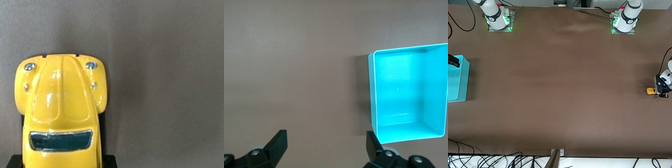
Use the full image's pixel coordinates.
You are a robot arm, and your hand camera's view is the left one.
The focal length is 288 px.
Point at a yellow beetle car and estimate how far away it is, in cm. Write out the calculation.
Pixel: (60, 136)
Endpoints: (22, 145), (100, 145)
Size in pixels = 100 - 22 = 78 px
Physical size ≈ 3.7 cm
Distance from the camera = focal length × physical size / size in pixels = 288 × 3.7 / 78 = 13.7 cm
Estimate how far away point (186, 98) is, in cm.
15.9
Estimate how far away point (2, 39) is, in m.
0.152
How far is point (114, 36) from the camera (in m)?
0.153
